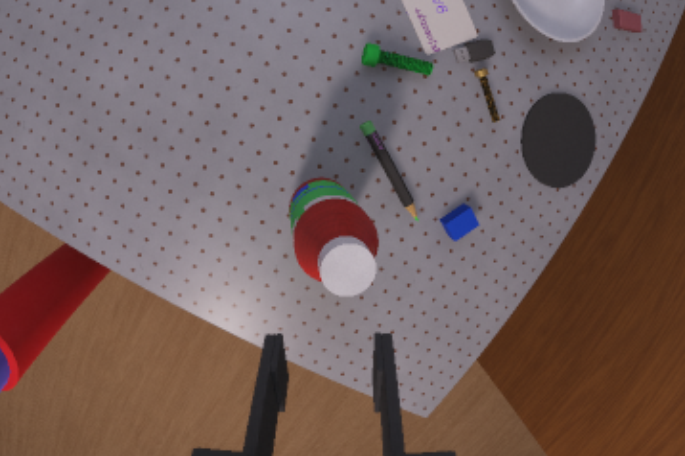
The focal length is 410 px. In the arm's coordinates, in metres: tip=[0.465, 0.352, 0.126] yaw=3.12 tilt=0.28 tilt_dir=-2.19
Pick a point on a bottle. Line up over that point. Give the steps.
Bottle: at (333, 228)
Spot straight below the gripper: (303, 237)
Error right in the image ≈ 0.017 m
Error up in the image ≈ 0.007 m
Image right, in the arm's axes = (cos(yaw), sin(yaw)) = (cos(3.12), sin(3.12)) = (-1.000, 0.022)
Image up, in the arm's axes = (-sin(yaw), cos(yaw)) = (-0.022, -1.000)
Move = error right · image right + error up · image up = 0.017 · (-1.000, 0.022) + 0.007 · (-0.022, -1.000) = (-0.017, -0.007) m
Target = tip + move = (0.465, 0.352) + (-0.017, -0.007) = (0.448, 0.345) m
Distance to move = √((-0.017)² + (-0.007)²) = 0.018 m
Lined up before moving (within 0.02 m)? 0.018 < 0.02, so yes
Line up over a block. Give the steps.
Block: at (460, 223)
Spot straight below the gripper: (303, 237)
Error right in the image ≈ 0.143 m
Error up in the image ≈ -0.023 m, after correcting for the viewing angle (in raw pixels, the point is above the landing spot)
Image right, in the arm's axes = (cos(yaw), sin(yaw)) = (cos(3.12), sin(3.12)) = (-1.000, 0.022)
Image up, in the arm's axes = (-sin(yaw), cos(yaw)) = (-0.022, -1.000)
Move = error right · image right + error up · image up = 0.143 · (-1.000, 0.022) + (-0.023) · (-0.022, -1.000) = (-0.142, 0.026) m
Target = tip + move = (0.465, 0.352) + (-0.142, 0.026) = (0.323, 0.378) m
Distance to move = √((-0.142)² + 0.026²) = 0.144 m
Lined up before moving (within 0.02 m)? 0.144 ≥ 0.02, so no
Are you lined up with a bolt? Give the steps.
Bolt: at (393, 60)
Spot straight below the gripper: (303, 237)
Error right in the image ≈ 0.081 m
Error up in the image ≈ 0.114 m
Image right, in the arm's axes = (cos(yaw), sin(yaw)) = (cos(3.12), sin(3.12)) = (-1.000, 0.022)
Image up, in the arm's axes = (-sin(yaw), cos(yaw)) = (-0.022, -1.000)
Move = error right · image right + error up · image up = 0.081 · (-1.000, 0.022) + 0.114 · (-0.022, -1.000) = (-0.084, -0.112) m
Target = tip + move = (0.465, 0.352) + (-0.084, -0.112) = (0.381, 0.240) m
Distance to move = √((-0.084)² + (-0.112)²) = 0.140 m
Lined up (within 0.02 m)? 0.140 ≥ 0.02, so no
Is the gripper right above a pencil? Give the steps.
Pencil: at (389, 167)
Spot straight below the gripper: (303, 237)
Error right in the image ≈ 0.078 m
Error up in the image ≈ 0.026 m
Image right, in the arm's axes = (cos(yaw), sin(yaw)) = (cos(3.12), sin(3.12)) = (-1.000, 0.022)
Image up, in the arm's axes = (-sin(yaw), cos(yaw)) = (-0.022, -1.000)
Move = error right · image right + error up · image up = 0.078 · (-1.000, 0.022) + 0.026 · (-0.022, -1.000) = (-0.079, -0.024) m
Target = tip + move = (0.465, 0.352) + (-0.079, -0.024) = (0.386, 0.328) m
Distance to move = √((-0.079)² + (-0.024)²) = 0.083 m
Lined up (within 0.02 m)? 0.083 ≥ 0.02, so no
